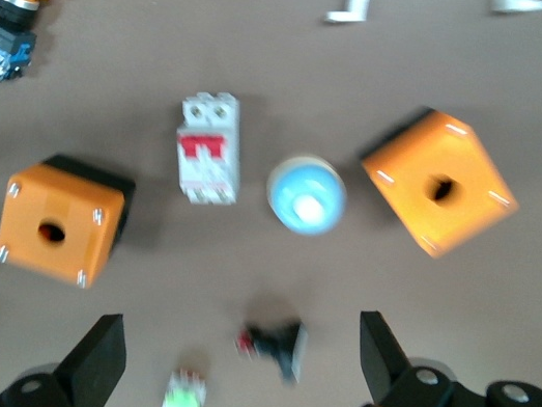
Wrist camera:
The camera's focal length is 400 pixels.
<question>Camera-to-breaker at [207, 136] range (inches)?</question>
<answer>approximately 10.9 in</answer>
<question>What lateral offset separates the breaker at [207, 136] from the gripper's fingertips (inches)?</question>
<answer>left by 1.2 in</answer>
